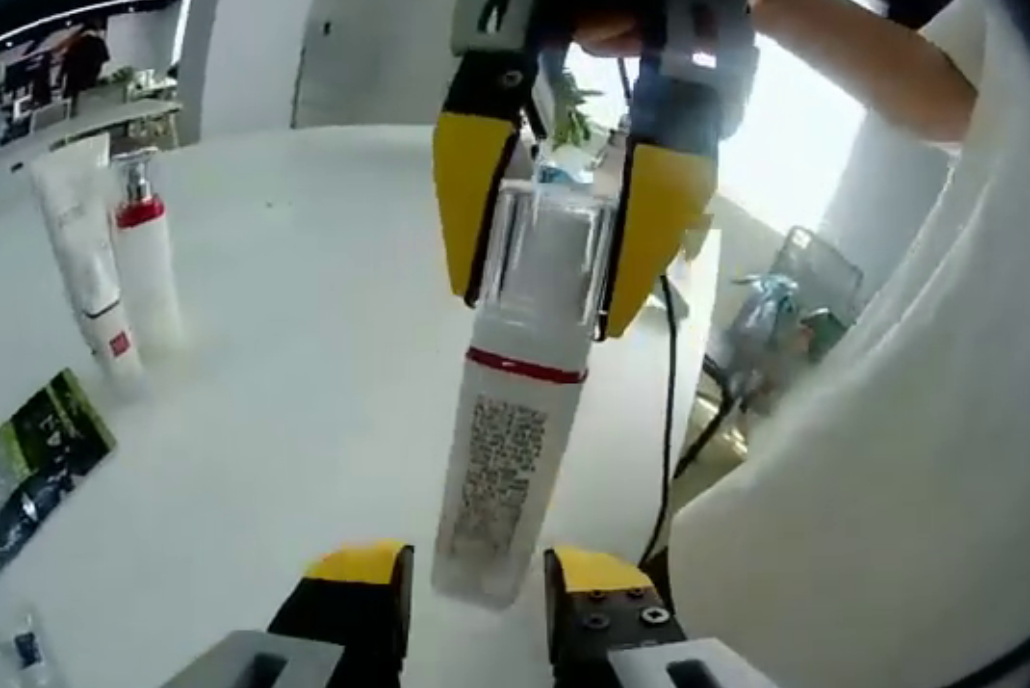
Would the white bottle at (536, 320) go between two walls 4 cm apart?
yes
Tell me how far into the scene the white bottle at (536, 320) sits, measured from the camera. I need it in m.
about 0.088 m
